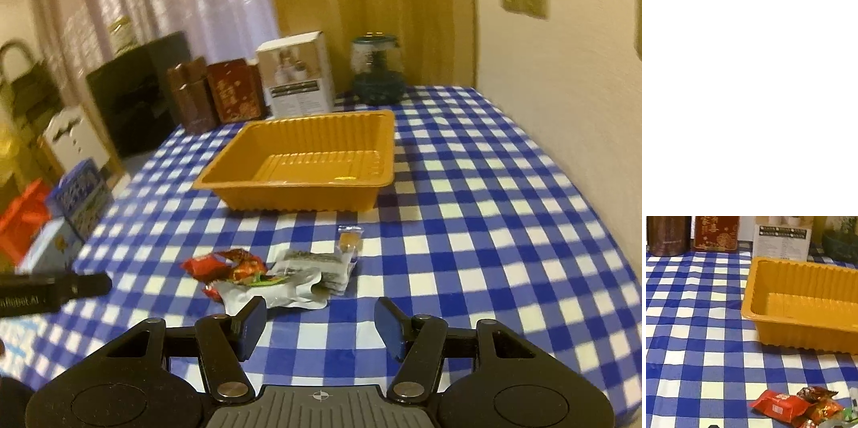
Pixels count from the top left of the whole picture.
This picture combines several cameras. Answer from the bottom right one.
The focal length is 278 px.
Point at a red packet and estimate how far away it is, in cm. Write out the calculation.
Position in the image: (779, 406)
Edge pixels: (759, 396), (803, 414)
Apparent span = sqrt((803 - 759)**2 + (414 - 396)**2) = 48 px
True span ~ 5.5 cm
Distance = focal length * true span / apparent span = 278 * 5.5 / 48 = 31.9 cm
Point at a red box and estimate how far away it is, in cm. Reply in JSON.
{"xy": [718, 218], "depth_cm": 57.7}
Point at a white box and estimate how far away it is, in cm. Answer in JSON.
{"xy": [784, 226], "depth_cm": 58.0}
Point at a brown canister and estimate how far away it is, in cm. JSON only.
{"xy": [669, 221], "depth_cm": 53.7}
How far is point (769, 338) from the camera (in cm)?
40.0
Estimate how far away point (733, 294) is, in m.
0.504
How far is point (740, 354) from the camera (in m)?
0.390
